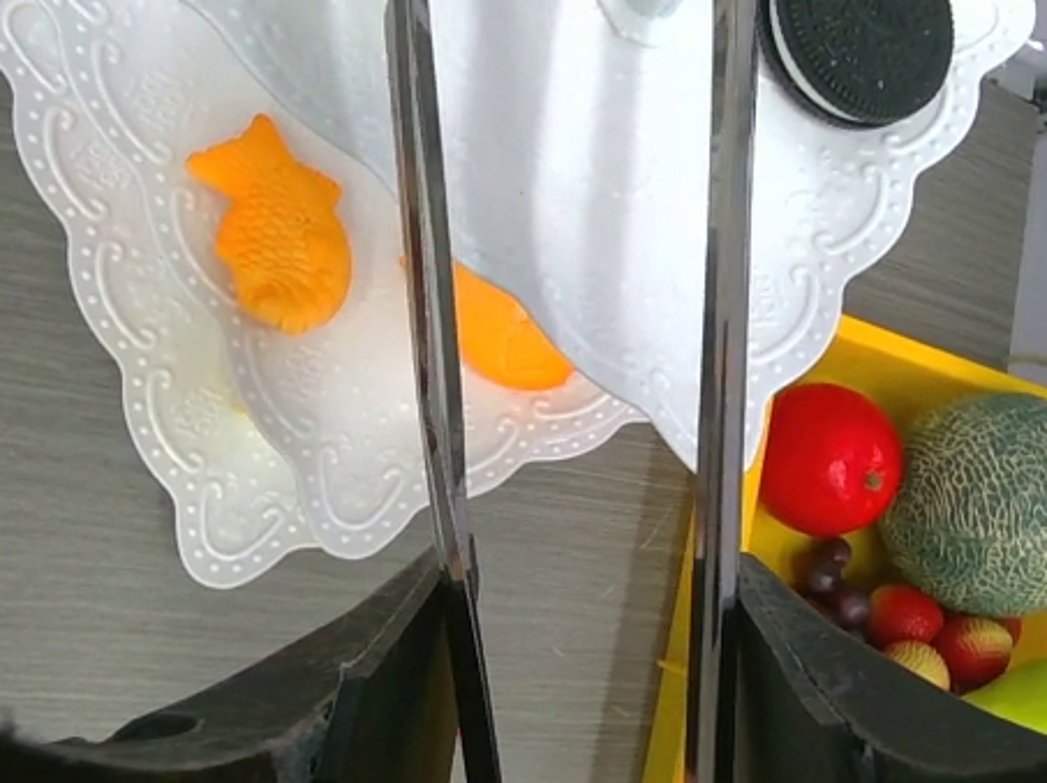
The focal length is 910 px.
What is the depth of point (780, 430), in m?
0.449
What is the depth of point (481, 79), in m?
0.162
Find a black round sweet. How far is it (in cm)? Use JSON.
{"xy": [858, 10], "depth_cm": 18.4}
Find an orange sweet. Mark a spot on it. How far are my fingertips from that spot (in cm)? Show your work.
Where the fingertips would meet: pixel (589, 568), depth ≈ 14.9 cm
Orange sweet: pixel (283, 241), depth ≈ 25.0 cm
Forward = object depth - fingertip depth = 25.0 - 14.9 = 10.1 cm
Right of the fingertips ≈ -8.7 cm
Down from the fingertips ≈ -7.8 cm
Distance = √(forward² + right² + down²) = √(10.1² + (-8.7)² + (-7.8)²) = 15.4 cm
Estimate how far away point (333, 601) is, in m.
0.400
